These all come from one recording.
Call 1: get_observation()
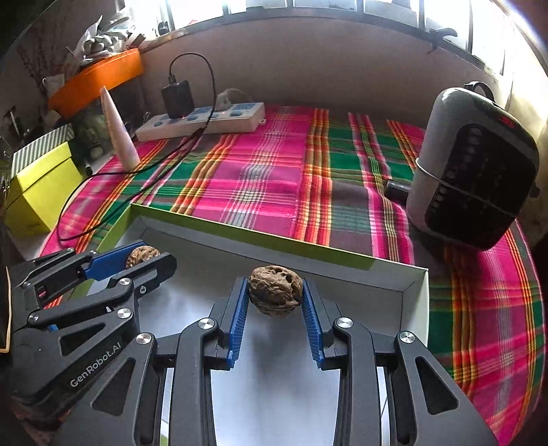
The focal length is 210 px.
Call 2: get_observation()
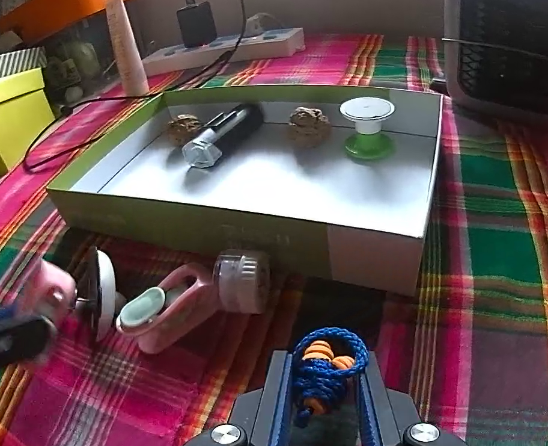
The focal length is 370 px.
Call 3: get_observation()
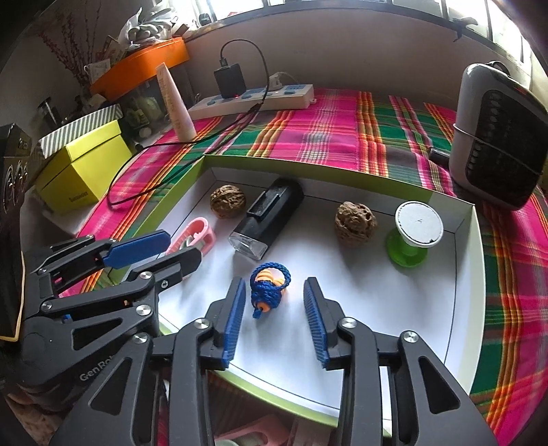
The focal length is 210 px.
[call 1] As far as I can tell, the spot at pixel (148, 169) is 26 cm from the camera.
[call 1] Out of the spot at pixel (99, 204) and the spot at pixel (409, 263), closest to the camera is the spot at pixel (409, 263).
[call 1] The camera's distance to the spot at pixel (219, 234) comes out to 14 cm.
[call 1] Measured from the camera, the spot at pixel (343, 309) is 13 cm away.
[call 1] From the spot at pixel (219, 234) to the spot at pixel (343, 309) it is 10 cm.
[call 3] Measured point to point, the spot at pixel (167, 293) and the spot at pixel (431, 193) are 21 cm apart.
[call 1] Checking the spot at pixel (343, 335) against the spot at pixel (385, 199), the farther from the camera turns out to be the spot at pixel (385, 199).
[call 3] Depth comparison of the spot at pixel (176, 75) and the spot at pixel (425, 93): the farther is the spot at pixel (176, 75).
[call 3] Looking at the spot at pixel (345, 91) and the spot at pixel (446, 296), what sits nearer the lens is the spot at pixel (446, 296).
